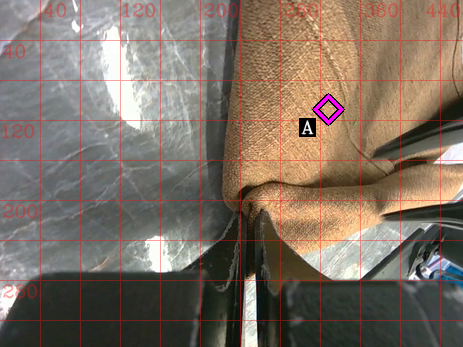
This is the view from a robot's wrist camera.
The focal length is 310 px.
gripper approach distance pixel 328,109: 4.1cm
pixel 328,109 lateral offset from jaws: Right 3.8cm
